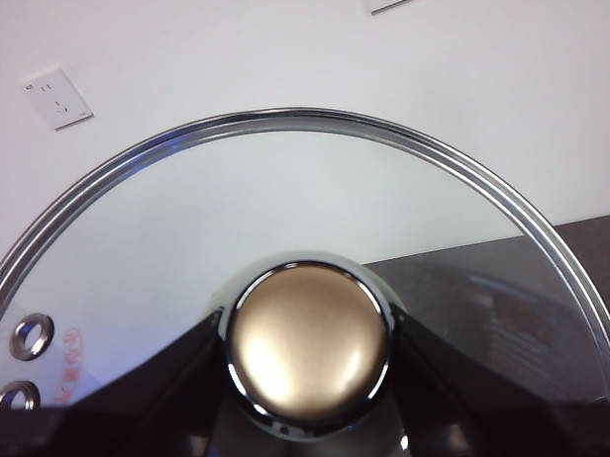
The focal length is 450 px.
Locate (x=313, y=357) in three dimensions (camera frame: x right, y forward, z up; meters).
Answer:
(0.002, 0.103, -0.030)

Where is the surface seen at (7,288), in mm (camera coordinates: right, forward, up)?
(-117, 178, -24)

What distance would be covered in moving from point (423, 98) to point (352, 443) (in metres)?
0.687

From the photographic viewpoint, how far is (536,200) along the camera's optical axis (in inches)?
31.70

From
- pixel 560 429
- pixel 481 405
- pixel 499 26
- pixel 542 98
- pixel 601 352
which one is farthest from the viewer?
pixel 542 98

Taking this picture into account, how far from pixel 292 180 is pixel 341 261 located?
26.37 inches

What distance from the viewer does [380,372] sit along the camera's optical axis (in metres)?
0.104

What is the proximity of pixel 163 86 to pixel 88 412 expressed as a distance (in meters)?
0.787

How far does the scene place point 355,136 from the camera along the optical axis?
0.178m

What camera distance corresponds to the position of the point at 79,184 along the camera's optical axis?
0.178 metres

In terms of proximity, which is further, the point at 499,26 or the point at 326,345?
the point at 499,26

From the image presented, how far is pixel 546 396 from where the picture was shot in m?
0.190

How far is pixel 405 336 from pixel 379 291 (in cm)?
1.2

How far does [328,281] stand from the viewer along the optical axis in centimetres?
10.9

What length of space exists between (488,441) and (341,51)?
701 millimetres

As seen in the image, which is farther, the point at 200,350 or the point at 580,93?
the point at 580,93

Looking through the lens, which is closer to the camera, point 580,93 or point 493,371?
point 493,371

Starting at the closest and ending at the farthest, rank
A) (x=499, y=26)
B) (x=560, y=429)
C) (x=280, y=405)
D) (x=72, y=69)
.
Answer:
(x=560, y=429) → (x=280, y=405) → (x=499, y=26) → (x=72, y=69)

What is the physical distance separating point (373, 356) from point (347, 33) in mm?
666

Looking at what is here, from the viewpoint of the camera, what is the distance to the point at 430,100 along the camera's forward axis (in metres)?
0.722

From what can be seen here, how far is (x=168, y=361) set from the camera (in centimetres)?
9.6

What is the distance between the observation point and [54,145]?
86.0 centimetres

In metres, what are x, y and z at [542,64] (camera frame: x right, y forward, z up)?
(0.351, 0.667, 0.243)
